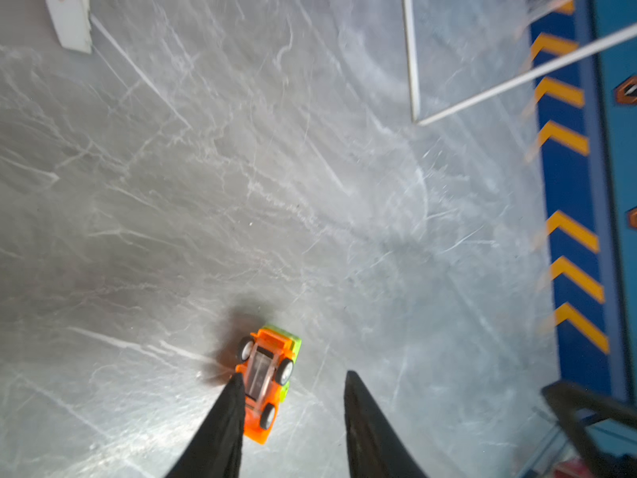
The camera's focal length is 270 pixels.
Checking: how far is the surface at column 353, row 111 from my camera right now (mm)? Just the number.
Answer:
237
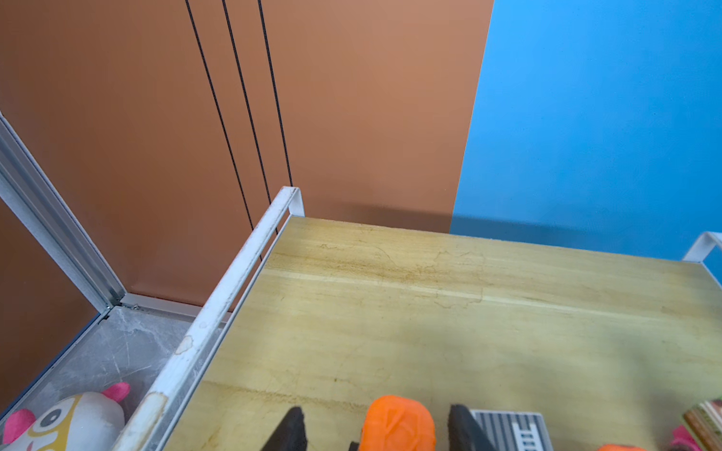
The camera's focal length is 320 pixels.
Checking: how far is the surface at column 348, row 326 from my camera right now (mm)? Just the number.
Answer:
178
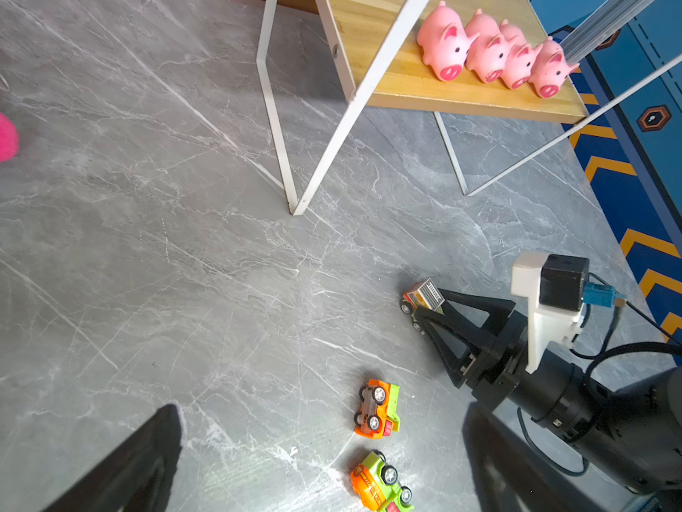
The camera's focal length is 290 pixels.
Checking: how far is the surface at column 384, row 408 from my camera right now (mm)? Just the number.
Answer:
277
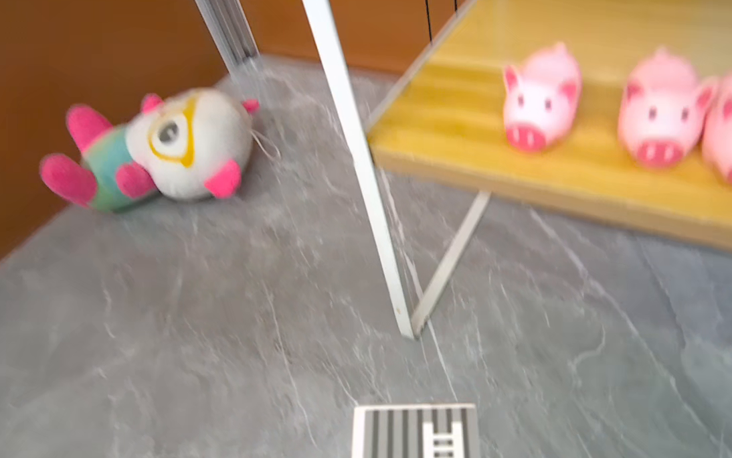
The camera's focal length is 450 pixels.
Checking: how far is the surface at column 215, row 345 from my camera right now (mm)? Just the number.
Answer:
377
